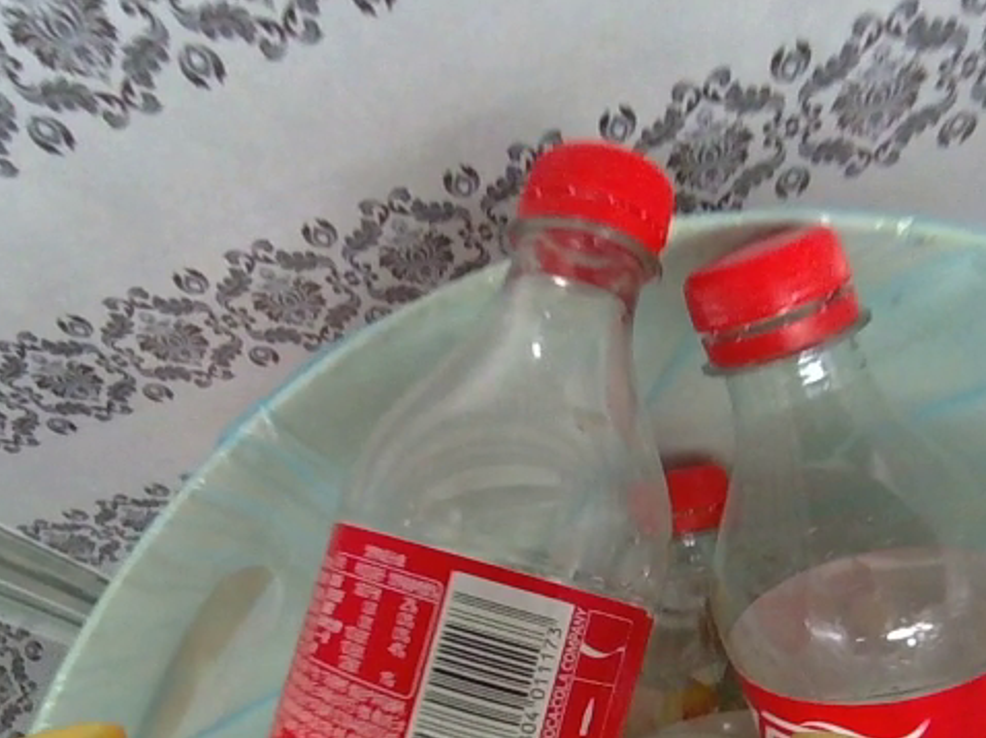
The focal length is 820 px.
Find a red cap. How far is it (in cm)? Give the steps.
Location: (766, 302)
Opposite edges: (693, 324), (849, 272)
Apparent size = sqrt((849 - 693)^2 + (324 - 272)^2) = 164 px
Real size ≈ 3.1 cm
Depth = focal length * real size / apparent size = 820 * 3.1 / 164 = 15.5 cm
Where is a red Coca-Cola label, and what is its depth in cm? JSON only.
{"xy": [960, 724], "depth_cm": 14.6}
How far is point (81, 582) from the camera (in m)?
0.549
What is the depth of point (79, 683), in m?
0.178
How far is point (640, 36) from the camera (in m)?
0.260
